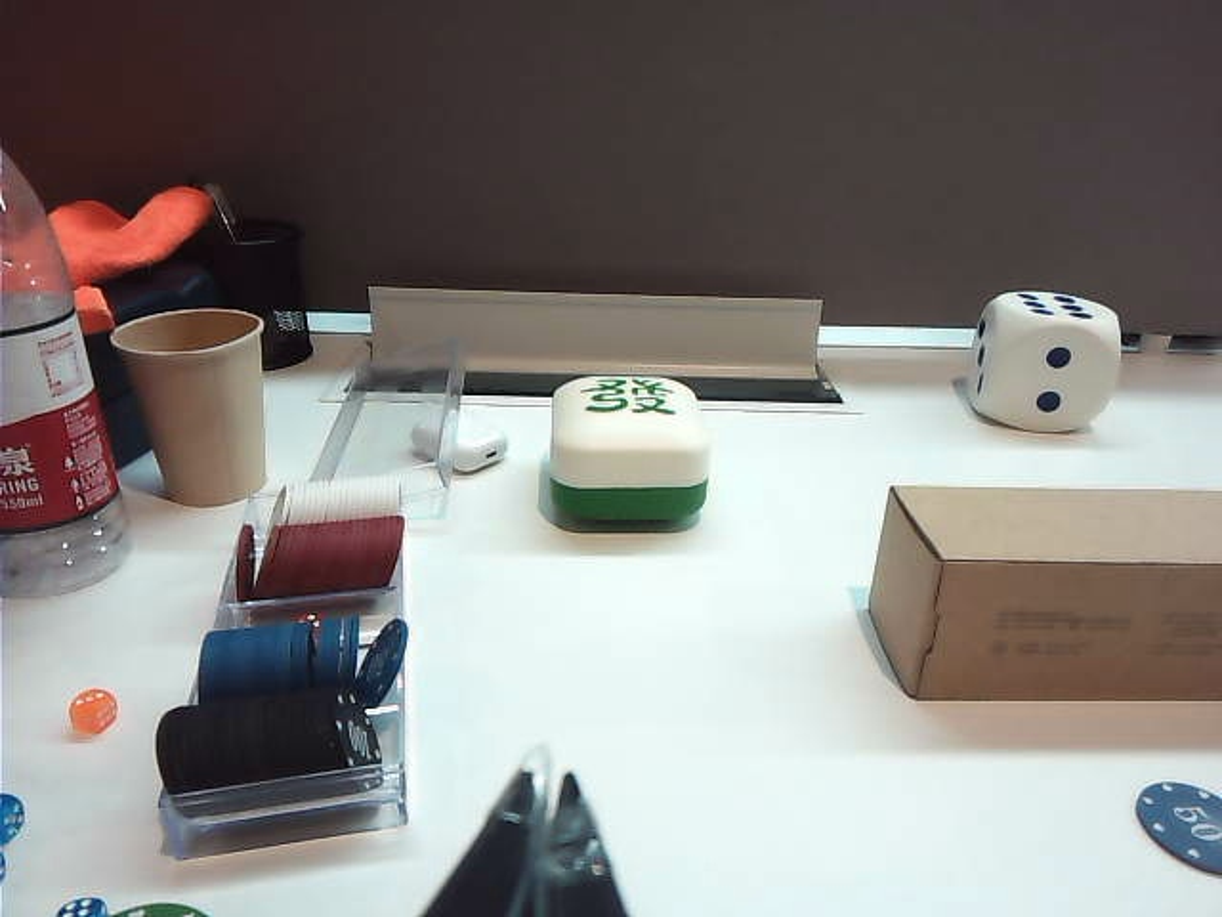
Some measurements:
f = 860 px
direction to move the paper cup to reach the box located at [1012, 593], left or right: right
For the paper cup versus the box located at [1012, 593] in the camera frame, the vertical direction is up.
